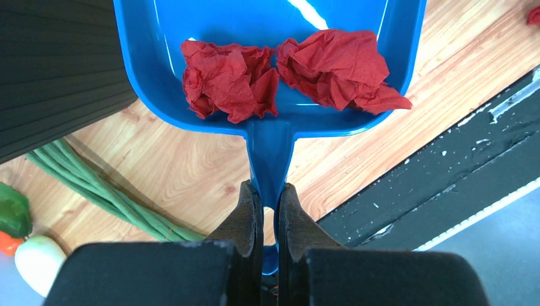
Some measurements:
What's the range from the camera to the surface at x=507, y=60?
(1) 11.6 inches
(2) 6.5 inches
(1) 11.6 inches
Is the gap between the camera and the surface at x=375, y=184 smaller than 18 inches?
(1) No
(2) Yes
(2) Yes
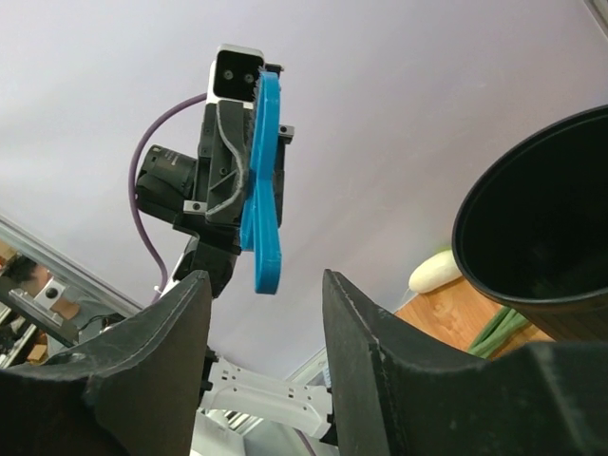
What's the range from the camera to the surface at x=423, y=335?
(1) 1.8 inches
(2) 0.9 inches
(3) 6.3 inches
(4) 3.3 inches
(4) 3.3 inches
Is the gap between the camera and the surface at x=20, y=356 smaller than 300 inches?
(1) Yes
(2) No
(1) Yes
